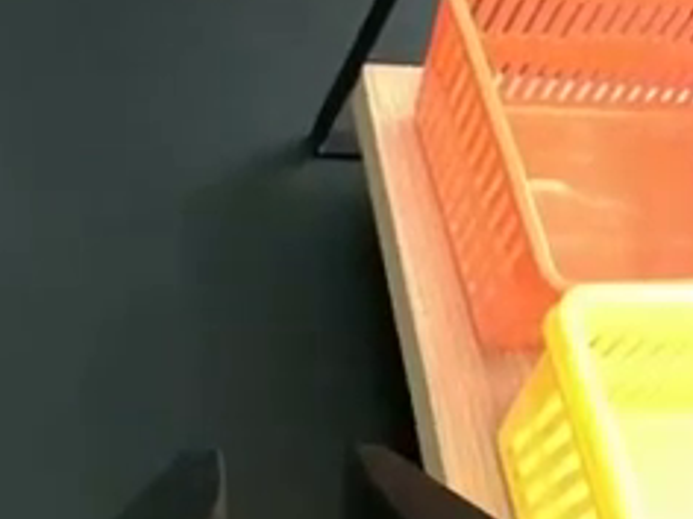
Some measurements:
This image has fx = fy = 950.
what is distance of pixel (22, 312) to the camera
About 293 mm
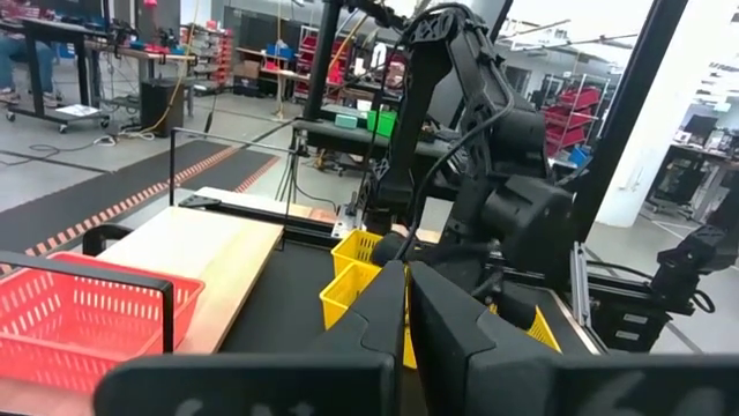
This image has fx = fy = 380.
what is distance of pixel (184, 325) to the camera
About 376 mm
